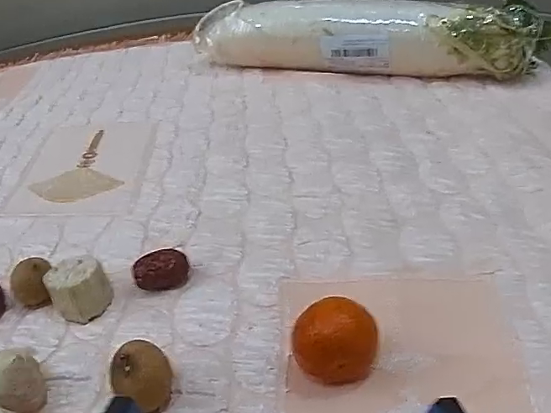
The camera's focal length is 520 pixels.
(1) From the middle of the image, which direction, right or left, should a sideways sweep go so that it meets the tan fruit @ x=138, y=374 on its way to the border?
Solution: Left.
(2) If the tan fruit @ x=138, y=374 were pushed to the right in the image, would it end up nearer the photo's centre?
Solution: Yes.
